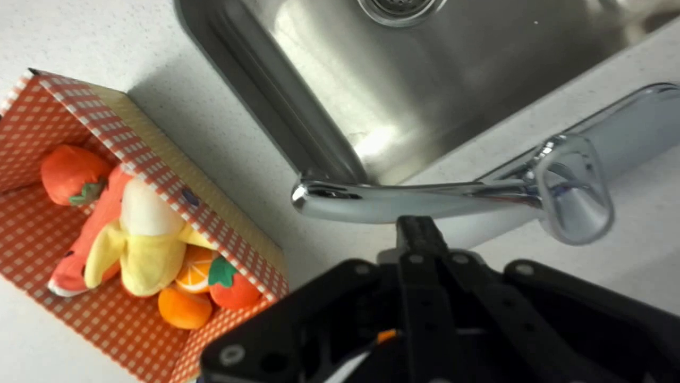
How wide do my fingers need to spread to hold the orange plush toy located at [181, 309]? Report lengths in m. 0.054
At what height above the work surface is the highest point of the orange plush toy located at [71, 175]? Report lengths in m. 0.061
